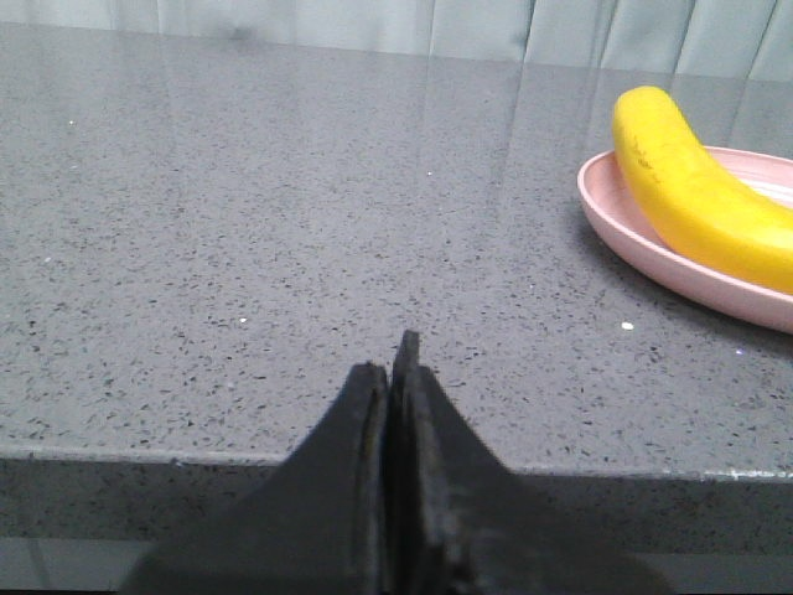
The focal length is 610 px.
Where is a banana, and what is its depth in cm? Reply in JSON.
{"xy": [703, 211], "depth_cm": 27.5}
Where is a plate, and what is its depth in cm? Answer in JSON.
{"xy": [734, 298], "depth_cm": 23.9}
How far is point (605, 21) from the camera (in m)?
0.730
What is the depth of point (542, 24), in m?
0.729
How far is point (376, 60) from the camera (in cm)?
70.4
